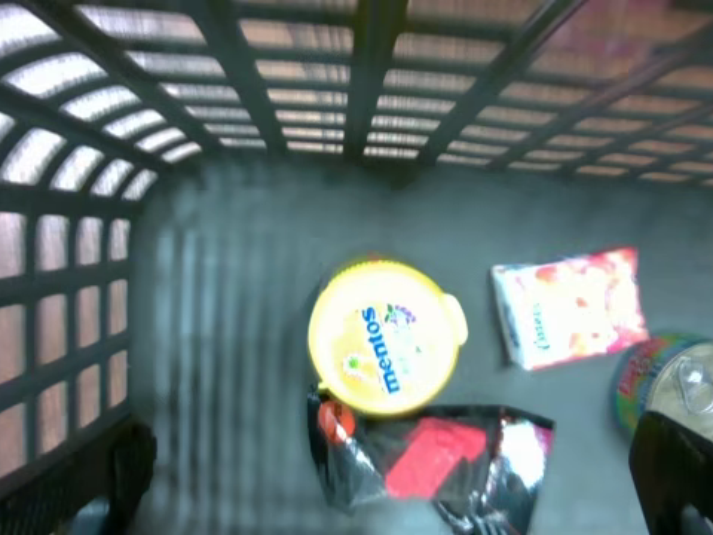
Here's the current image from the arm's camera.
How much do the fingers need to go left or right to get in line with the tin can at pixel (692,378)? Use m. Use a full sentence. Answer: The sideways correction needed to align the end effector with the tin can at pixel (692,378) is 0.163 m right.
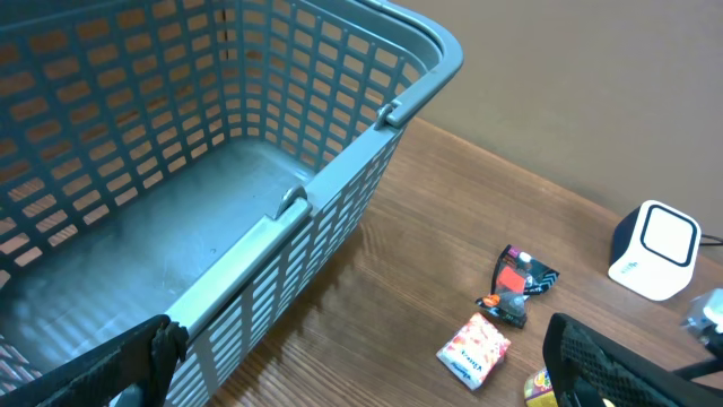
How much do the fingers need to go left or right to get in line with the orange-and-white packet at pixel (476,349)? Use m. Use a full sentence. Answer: The sideways correction needed to align the end effector with the orange-and-white packet at pixel (476,349) is 0.129 m right.
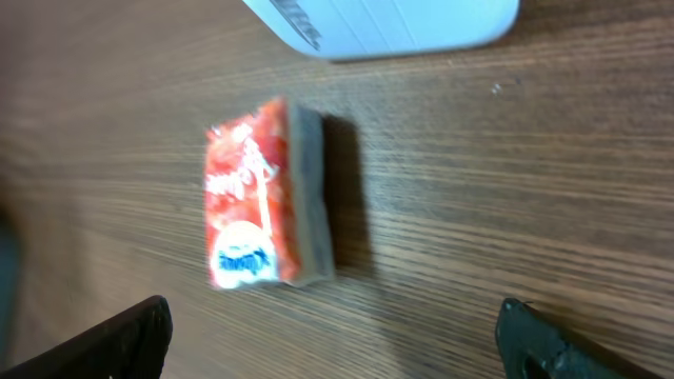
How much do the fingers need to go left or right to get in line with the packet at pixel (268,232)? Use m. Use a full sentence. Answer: The sideways correction needed to align the end effector with the packet at pixel (268,232) is 0.023 m left.
